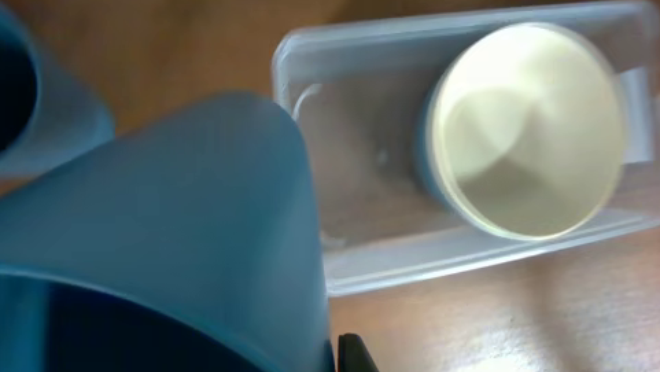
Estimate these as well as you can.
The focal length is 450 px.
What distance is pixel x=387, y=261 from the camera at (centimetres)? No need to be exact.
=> 42 cm
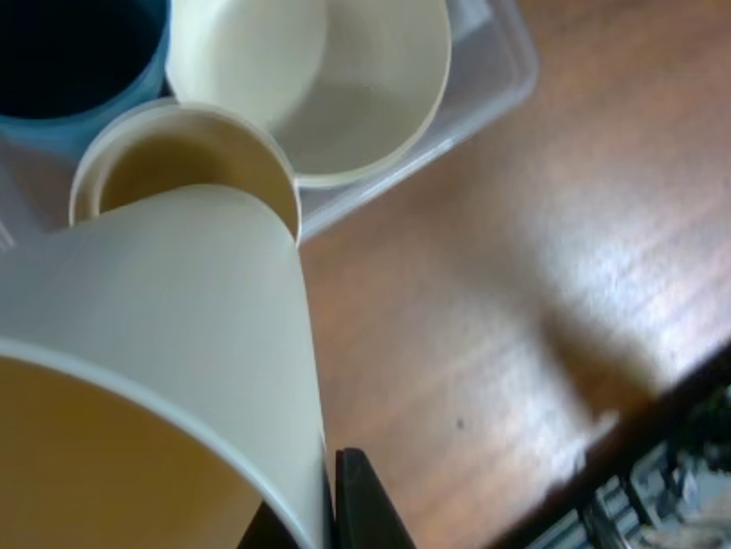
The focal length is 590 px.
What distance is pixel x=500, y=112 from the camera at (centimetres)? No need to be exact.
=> 47 cm
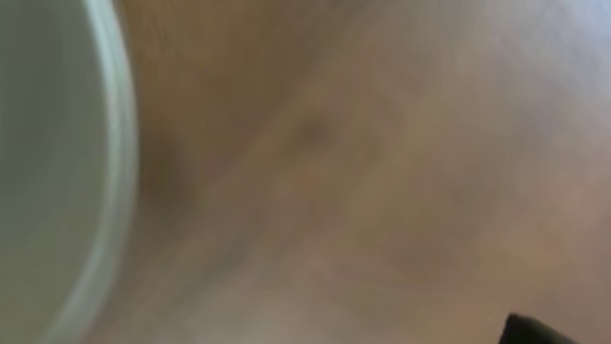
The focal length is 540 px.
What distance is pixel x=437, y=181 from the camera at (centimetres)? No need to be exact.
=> 18 cm
